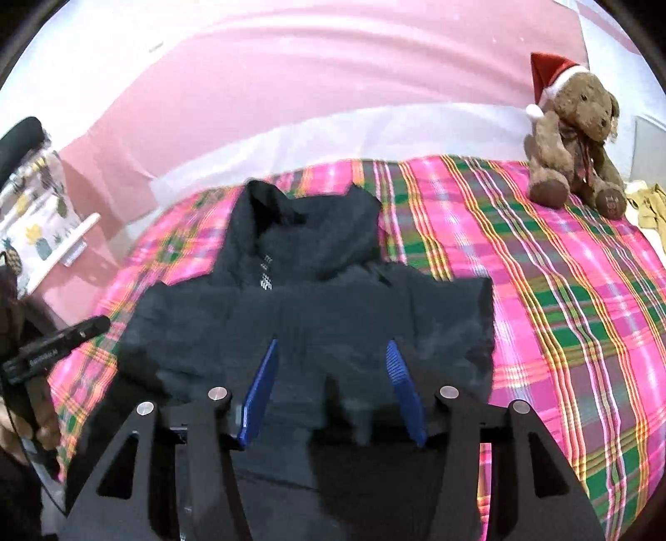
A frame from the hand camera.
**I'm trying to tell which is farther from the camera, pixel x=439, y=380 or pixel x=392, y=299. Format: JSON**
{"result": "pixel x=392, y=299"}

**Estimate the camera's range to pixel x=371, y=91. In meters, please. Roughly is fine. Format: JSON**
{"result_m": 0.56}

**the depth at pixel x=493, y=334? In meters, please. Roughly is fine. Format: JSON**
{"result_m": 0.21}

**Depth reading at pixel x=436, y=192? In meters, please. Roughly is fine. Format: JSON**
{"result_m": 0.52}

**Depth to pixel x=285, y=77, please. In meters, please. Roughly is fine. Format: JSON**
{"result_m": 0.55}

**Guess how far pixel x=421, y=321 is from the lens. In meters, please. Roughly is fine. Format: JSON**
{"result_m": 0.22}

